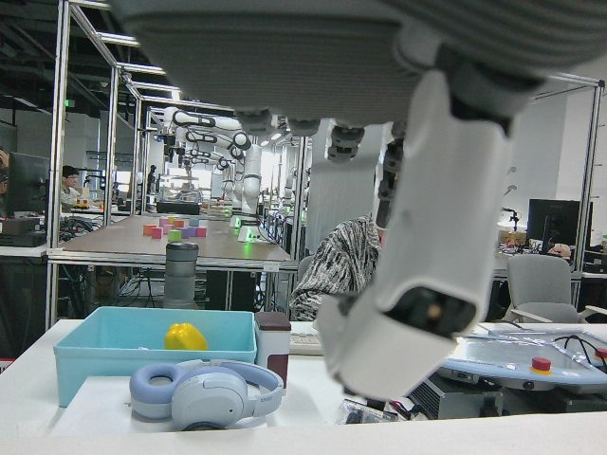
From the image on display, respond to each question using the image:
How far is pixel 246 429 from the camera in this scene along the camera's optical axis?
532 mm

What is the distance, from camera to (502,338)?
0.931m

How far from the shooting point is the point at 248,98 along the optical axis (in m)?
0.100

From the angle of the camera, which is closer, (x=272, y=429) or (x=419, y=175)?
(x=419, y=175)

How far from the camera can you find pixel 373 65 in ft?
0.288

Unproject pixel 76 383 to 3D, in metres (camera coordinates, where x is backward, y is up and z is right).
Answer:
(-0.685, -0.247, -0.358)

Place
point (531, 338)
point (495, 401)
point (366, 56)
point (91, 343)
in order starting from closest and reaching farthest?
point (366, 56) < point (495, 401) < point (91, 343) < point (531, 338)

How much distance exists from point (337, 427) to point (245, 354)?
0.222m

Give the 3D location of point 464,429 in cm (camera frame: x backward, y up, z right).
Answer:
(-57.1, -26.7, 20.8)

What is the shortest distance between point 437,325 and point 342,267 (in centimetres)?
144.5

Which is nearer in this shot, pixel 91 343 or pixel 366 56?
pixel 366 56

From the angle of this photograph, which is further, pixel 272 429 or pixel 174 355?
pixel 174 355

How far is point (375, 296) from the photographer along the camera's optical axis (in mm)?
106

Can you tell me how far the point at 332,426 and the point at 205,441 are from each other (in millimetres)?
157

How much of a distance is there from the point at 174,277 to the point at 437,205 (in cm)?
99.5

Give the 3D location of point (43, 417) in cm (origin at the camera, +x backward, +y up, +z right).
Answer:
(-66.8, -29.4, -40.1)

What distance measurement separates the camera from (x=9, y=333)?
214.2cm

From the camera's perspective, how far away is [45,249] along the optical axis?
207.4cm

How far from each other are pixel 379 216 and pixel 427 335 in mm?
122

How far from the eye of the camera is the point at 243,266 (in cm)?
228.1

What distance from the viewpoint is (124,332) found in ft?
2.922

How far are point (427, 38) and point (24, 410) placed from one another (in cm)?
82.5

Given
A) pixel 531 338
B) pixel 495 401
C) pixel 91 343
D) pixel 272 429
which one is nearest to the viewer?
pixel 272 429
